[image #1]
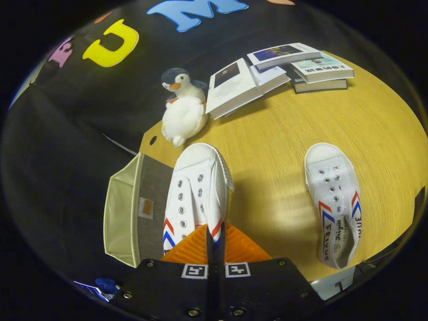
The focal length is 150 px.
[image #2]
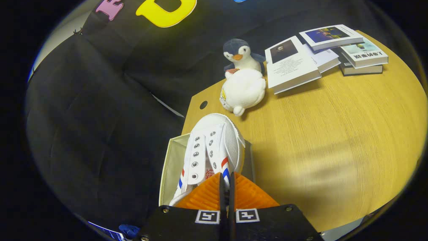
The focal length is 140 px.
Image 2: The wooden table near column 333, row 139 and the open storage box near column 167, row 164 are 44.7cm apart.
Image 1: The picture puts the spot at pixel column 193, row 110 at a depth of 41.4cm.
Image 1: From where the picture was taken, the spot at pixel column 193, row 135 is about 46.1cm away.
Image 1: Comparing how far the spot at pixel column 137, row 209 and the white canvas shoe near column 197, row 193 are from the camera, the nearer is the white canvas shoe near column 197, row 193.
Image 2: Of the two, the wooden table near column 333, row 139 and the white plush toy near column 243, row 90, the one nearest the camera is the wooden table.
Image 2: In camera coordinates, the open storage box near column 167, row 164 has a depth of 36.9cm.
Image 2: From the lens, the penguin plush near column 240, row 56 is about 43.6cm away.
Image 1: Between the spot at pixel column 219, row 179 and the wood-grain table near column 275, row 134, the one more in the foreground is the spot at pixel column 219, row 179.
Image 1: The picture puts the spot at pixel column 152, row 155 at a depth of 63.1cm.
